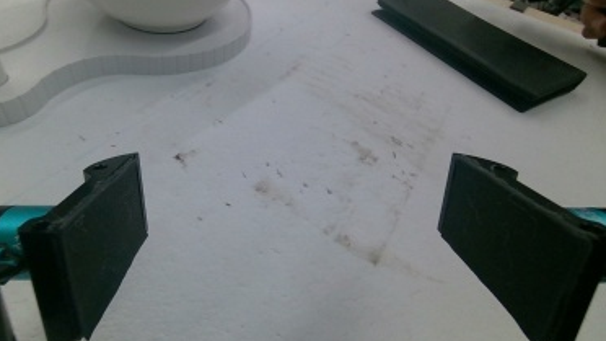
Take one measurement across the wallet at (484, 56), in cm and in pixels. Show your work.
Actual span ≈ 18.9 cm
Edges: (378, 0), (558, 95)
Span in pixels = √((558 - 378)² + (95 - 0)²) = 204 px
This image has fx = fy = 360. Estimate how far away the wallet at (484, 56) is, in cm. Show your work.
Depth = focal length × actual span / span in pixels = 360 × 18.9 / 204 = 33.4 cm
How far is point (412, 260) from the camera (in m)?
0.180
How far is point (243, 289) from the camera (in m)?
0.157
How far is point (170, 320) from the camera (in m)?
0.143
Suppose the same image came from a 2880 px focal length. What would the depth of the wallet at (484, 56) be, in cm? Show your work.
Depth = focal length × actual span / span in pixels = 2880 × 18.9 / 204 = 266.8 cm
